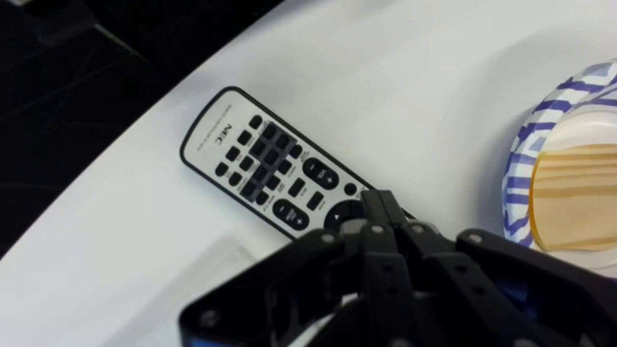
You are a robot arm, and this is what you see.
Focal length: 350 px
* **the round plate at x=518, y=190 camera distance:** 18.4 centimetres
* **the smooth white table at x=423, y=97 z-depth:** 21.5 centimetres
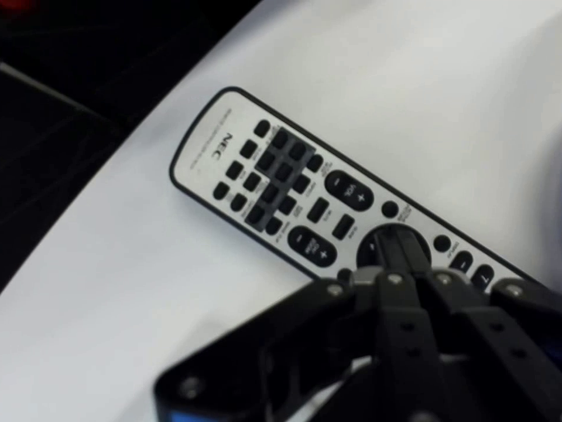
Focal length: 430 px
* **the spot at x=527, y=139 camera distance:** 18.6 centimetres
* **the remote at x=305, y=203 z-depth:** 18.8 centimetres
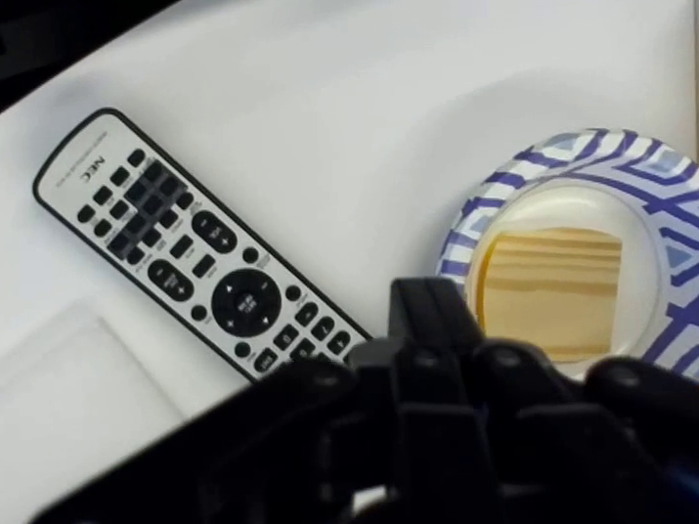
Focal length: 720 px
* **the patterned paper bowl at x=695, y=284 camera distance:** 35.6 centimetres
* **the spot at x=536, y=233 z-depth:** 34.9 centimetres
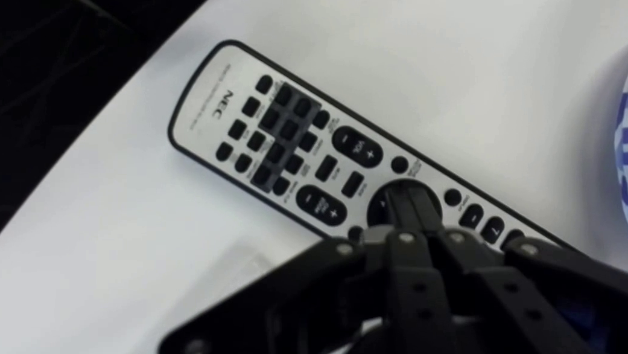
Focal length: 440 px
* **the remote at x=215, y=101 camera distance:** 17.5 centimetres
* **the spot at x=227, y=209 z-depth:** 19.9 centimetres
